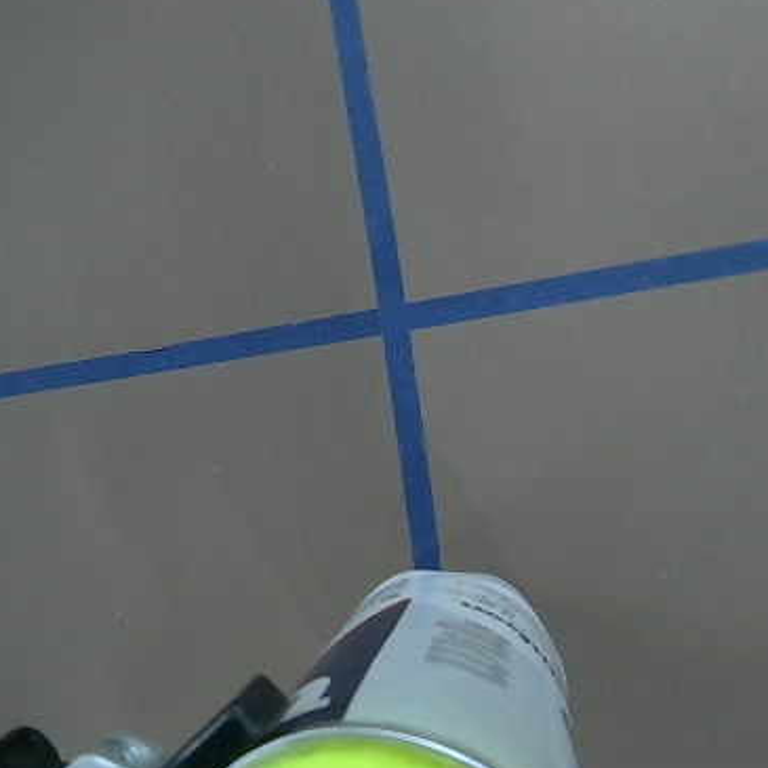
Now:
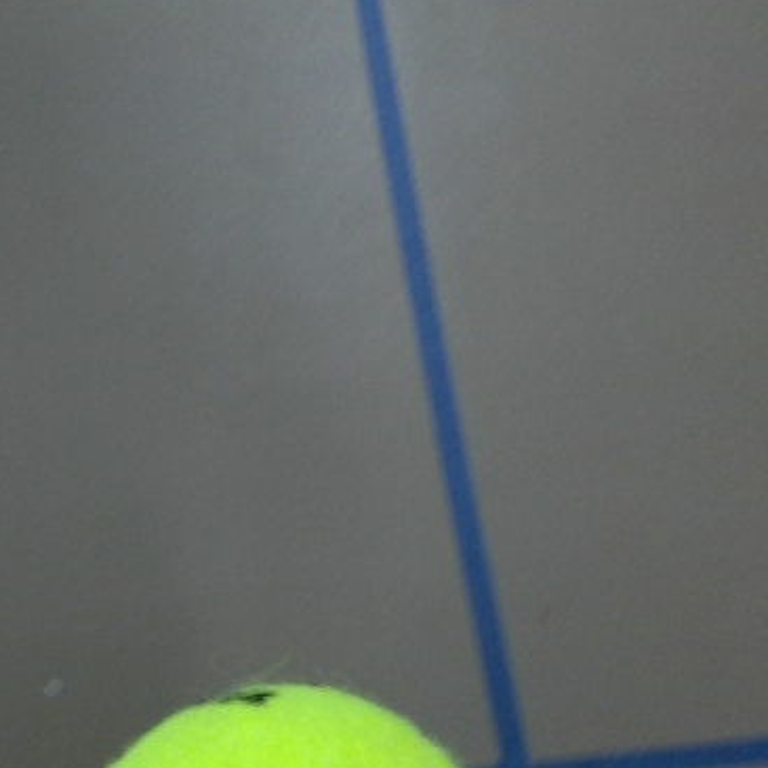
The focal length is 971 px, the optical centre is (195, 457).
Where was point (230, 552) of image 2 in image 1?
out of view
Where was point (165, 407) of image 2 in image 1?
out of view
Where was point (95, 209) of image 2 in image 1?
out of view
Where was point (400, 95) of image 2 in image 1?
out of view
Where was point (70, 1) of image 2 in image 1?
out of view
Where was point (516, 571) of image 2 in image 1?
out of view
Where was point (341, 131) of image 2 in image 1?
out of view
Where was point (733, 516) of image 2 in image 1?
out of view
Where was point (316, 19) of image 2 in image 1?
out of view
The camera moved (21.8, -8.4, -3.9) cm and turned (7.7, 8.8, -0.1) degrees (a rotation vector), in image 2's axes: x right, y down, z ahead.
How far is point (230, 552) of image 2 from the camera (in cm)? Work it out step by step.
In image 1: out of view, so can't triangulate
Depth by eye ≈ 37.7 cm
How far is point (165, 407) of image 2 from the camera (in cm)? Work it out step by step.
In image 1: out of view, so can't triangulate
Depth by eye ≈ 38.5 cm
